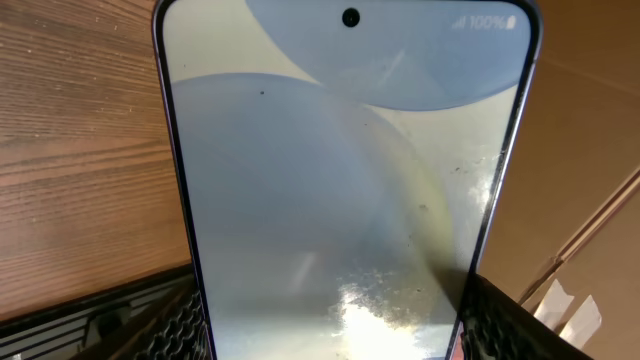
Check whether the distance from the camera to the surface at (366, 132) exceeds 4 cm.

Yes

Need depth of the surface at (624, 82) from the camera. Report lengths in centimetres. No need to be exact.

69 cm

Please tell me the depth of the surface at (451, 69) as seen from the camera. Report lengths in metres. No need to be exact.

0.07 m

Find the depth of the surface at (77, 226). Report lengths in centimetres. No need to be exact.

31 cm

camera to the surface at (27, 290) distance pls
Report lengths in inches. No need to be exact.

12 in

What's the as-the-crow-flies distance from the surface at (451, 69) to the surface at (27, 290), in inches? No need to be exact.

17 in

